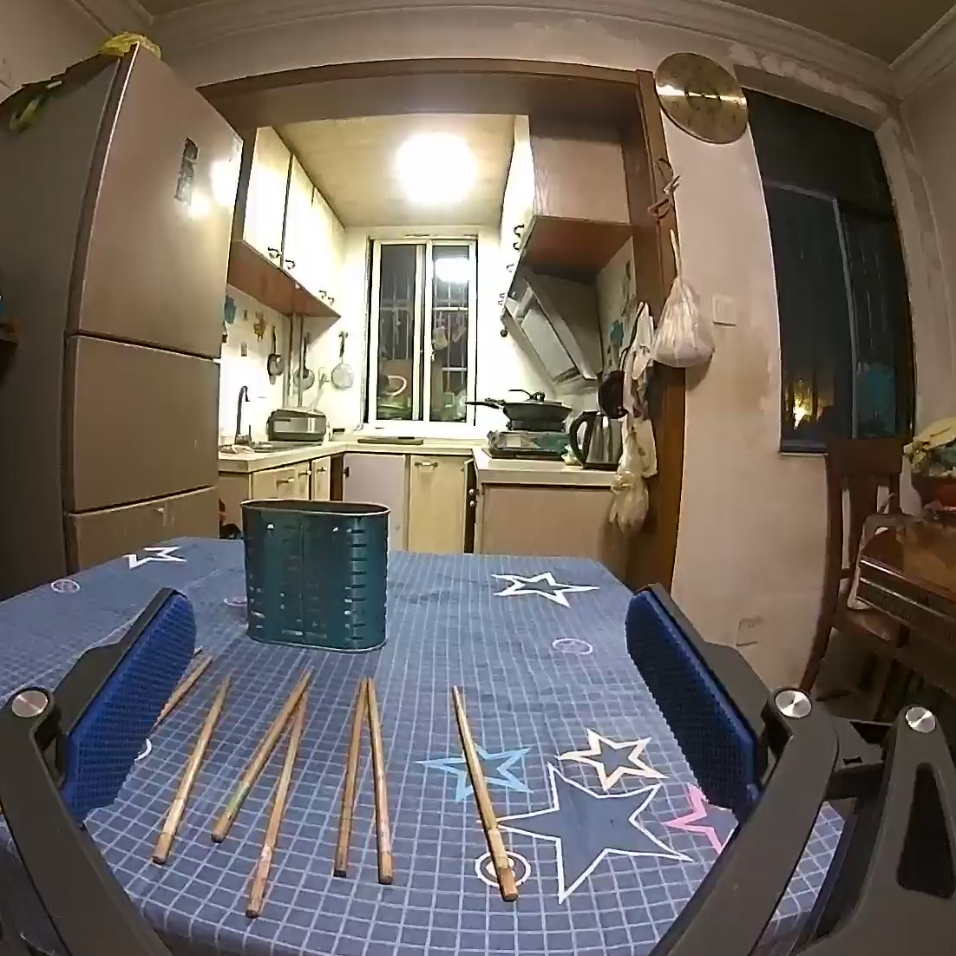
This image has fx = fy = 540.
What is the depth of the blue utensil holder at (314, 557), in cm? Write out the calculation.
True span ≈ 14.2 cm
Edge pixels: (245, 573), (386, 577)
Span in pixels = √((386 - 245)² + (577 - 573)²) = 141 px
Distance from the camera = focal length · true span / span in pixels = 540 · 14.2 / 141 = 54.4 cm
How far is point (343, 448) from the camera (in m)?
3.17
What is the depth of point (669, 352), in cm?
133.3
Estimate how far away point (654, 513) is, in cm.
147.7
